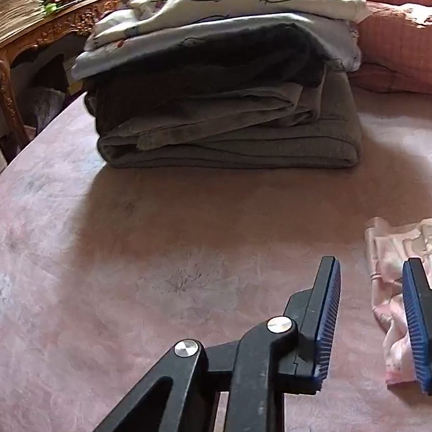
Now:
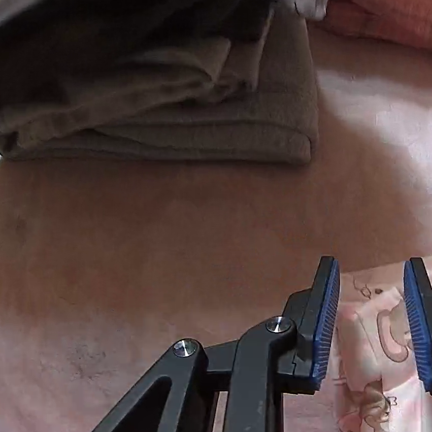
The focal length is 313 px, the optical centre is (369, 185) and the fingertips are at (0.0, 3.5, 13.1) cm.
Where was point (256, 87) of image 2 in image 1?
[319, 115]
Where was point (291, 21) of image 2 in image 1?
[337, 73]
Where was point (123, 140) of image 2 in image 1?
[222, 151]
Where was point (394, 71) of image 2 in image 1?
[415, 111]
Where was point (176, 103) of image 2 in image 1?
[267, 123]
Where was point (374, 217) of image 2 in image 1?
[403, 196]
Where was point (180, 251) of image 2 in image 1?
[267, 213]
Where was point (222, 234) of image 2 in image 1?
[297, 205]
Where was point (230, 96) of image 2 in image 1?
[302, 121]
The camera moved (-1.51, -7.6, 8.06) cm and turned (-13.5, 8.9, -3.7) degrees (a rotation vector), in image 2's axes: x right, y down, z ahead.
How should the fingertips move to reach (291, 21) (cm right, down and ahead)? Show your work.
Match in image 1: (337, 73)
Lens distortion: too large to triangulate
Depth: about 22.9 cm
Right of the camera: about -6.5 cm
Down from the camera: about -13.7 cm
From the fingertips = (right, down, depth) - fingertips = (-6.5, -13.7, 22.9) - (0.0, 3.5, 13.1) = (-6.5, -17.2, 9.8) cm
Would the fingertips close on that exact spot? no
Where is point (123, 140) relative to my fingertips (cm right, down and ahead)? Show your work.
Match in image 1: (222, 151)
Lens distortion: noticeable, but triangulation still works here
Corrected for the turn = (222, 151) rotated by (13.5, -8.9, 3.7) degrees = (151, 53)
Disparity in y = 53 - 140 = -87 px
Pixels from centre = 53 - 185 = -132 px
Depth = (focal length * move down - pixels from centre * move ahead) / disparity = (313 * (-7.6) - (-132) * 8.06) / (-87) = (-2378.8 - (-1063.92)) / (-87) = -1314.88 / (-87) = 15.1 cm
Right of the camera: about -15.5 cm
Down from the camera: about -2.9 cm
From the fingertips = (right, down, depth) - fingertips = (-15.5, -2.9, 15.1) - (0.0, 3.5, 13.1) = (-15.5, -6.4, 2.0) cm
Would the fingertips close on that exact spot? no
